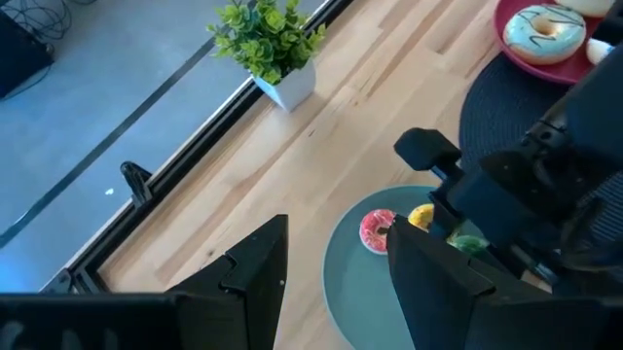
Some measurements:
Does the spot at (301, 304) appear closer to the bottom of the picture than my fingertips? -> yep
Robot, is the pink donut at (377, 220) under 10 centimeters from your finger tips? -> nope
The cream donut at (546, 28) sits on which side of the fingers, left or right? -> right
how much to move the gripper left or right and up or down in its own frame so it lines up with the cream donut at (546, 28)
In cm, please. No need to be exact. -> right by 28 centimeters; up by 10 centimeters
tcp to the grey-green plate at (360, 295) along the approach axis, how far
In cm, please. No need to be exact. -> 17 centimeters
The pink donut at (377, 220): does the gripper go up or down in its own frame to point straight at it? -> down
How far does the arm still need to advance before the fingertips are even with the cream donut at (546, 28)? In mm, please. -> 330 millimeters
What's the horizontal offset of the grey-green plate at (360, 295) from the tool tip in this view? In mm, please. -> right by 38 millimeters
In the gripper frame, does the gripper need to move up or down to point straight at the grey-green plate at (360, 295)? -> down
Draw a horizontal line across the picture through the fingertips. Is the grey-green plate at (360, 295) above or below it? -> below
